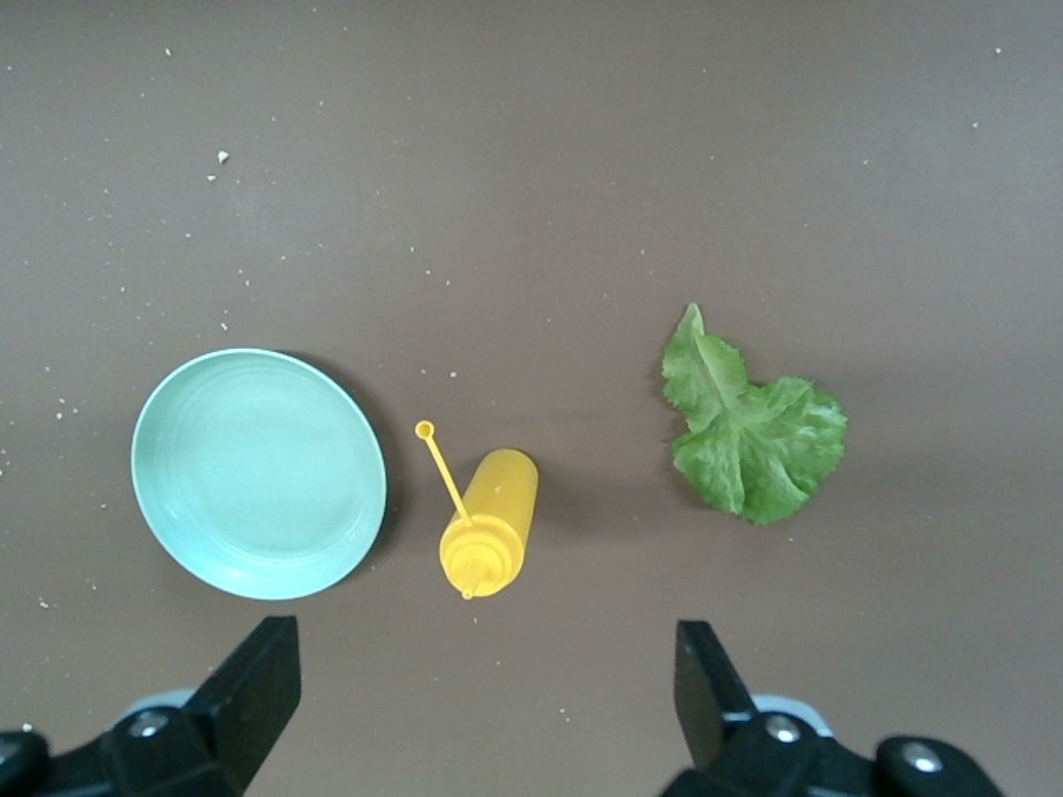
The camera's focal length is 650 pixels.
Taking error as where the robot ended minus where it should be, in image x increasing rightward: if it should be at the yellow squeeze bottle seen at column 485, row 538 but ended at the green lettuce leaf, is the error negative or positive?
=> positive
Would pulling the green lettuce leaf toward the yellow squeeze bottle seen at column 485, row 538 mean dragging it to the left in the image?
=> yes
